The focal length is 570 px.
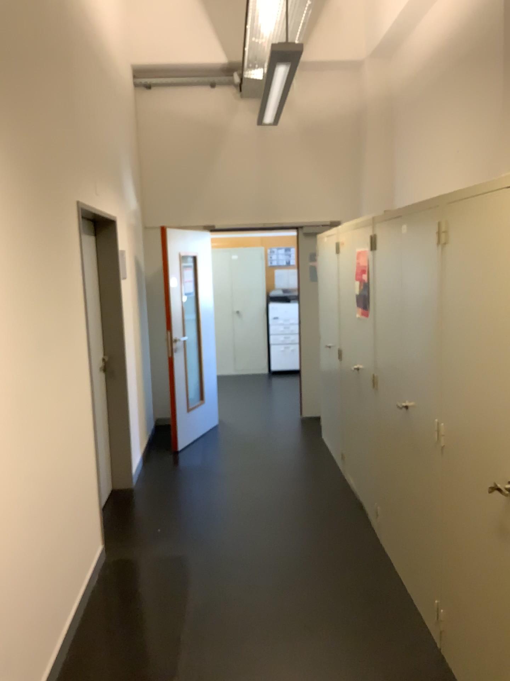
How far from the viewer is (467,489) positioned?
2.03 m

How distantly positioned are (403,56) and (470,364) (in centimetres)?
394

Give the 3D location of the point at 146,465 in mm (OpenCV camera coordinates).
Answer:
(-915, 1123, 4828)

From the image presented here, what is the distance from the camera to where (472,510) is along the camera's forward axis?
6.52ft

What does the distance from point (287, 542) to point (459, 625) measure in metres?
1.36

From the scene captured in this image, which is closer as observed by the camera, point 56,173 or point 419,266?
point 419,266

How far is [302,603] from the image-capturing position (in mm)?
2773

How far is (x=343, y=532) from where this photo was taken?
3480 mm

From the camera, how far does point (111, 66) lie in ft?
13.7

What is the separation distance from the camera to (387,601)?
2.76 metres

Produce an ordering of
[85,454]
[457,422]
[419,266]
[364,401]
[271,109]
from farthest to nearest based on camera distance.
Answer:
[271,109] → [364,401] → [85,454] → [419,266] → [457,422]

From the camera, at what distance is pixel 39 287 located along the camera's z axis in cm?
233

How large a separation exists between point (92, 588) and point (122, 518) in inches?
31.9

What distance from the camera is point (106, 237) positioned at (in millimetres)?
4133

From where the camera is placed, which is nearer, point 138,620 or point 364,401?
point 138,620

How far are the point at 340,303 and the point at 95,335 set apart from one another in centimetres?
175

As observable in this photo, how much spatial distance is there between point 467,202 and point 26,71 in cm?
178

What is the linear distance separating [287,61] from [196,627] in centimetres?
327

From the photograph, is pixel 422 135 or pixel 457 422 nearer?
pixel 457 422

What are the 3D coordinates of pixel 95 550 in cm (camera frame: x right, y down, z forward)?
(-87, 119, 312)

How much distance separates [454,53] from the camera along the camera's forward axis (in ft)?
12.7

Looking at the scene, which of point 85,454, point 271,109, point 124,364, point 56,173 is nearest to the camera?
point 56,173

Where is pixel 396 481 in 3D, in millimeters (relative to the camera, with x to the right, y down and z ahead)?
(739, 773, 2965)
